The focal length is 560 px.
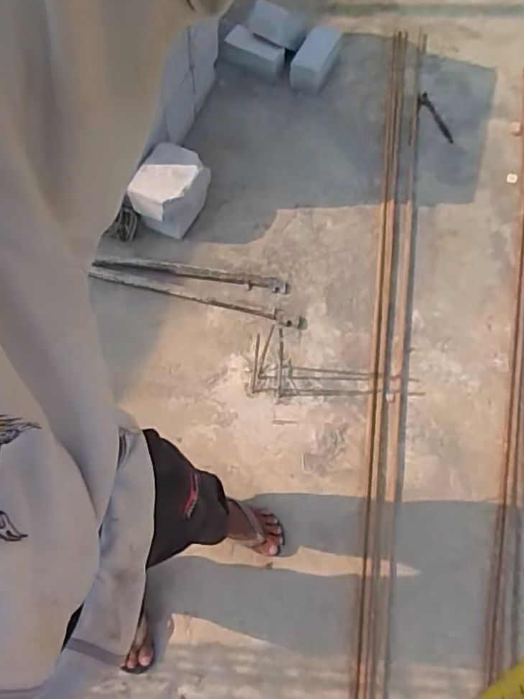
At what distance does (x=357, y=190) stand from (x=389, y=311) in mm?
444

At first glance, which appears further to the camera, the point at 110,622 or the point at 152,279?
the point at 152,279

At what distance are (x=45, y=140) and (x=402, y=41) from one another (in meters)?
2.284

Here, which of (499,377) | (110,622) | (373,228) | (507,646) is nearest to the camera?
(110,622)

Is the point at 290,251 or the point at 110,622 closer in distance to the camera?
the point at 110,622

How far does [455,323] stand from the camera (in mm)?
1635

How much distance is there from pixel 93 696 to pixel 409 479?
901 mm

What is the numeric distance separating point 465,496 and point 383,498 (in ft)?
0.670

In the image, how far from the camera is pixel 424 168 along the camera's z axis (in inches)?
73.67

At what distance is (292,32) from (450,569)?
1718 mm

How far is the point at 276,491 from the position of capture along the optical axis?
1413 mm

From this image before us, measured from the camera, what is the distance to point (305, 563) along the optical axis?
135.6 cm

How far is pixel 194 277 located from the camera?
1.631 meters

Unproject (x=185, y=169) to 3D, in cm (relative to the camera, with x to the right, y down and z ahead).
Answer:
(-22.7, -51.9, 157.1)

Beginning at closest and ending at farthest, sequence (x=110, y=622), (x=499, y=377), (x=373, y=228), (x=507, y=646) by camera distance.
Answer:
1. (x=110, y=622)
2. (x=507, y=646)
3. (x=499, y=377)
4. (x=373, y=228)

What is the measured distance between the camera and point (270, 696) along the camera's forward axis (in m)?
1.262

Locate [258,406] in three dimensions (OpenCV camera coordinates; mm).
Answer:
(-18, 151, 1507)

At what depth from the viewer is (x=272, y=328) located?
62.24 inches

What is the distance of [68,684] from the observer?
1.358 ft

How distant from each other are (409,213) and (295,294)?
0.470 meters

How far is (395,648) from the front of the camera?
1305mm

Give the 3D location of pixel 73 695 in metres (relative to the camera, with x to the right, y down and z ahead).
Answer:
(-0.145, 0.262, 0.418)
